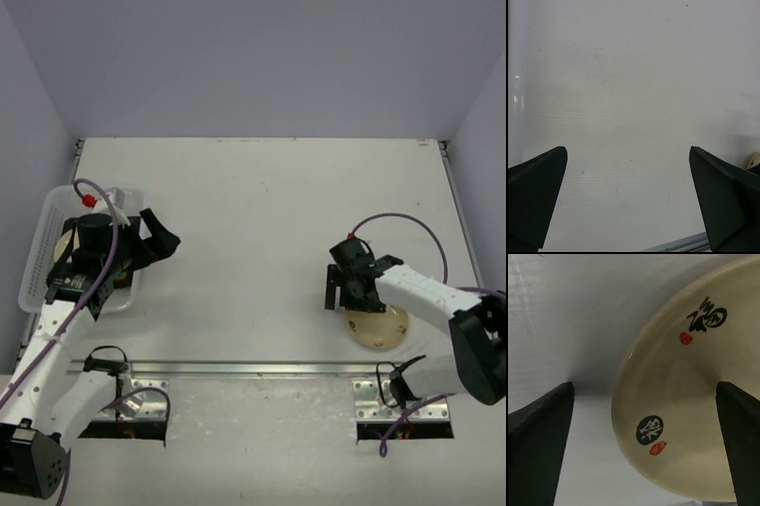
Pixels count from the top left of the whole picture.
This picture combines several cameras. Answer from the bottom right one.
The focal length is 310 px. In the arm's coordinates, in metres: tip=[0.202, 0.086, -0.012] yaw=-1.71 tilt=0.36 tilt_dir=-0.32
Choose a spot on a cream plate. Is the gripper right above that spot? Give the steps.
Cream plate: at (759, 366)
Going straight down, the gripper lands at: (642, 392)
Gap right in the image ≈ 0.057 m
Gap up in the image ≈ 0.011 m
Image right, in the arm's axes = (cos(yaw), sin(yaw)) = (cos(-1.71), sin(-1.71)) = (-0.139, -0.990)
Image up, in the arm's axes = (-sin(yaw), cos(yaw)) = (0.990, -0.139)
Move = gap right · image right + gap up · image up = 0.057 · (-0.139, -0.990) + 0.011 · (0.990, -0.139) = (0.003, -0.058) m
New position = tip + move = (0.202, 0.086) + (0.003, -0.058) = (0.205, 0.028) m
Length of the move = √(0.003² + (-0.058)²) = 0.058 m
Lined up (within 0.02 m)? 0.058 ≥ 0.02, so no
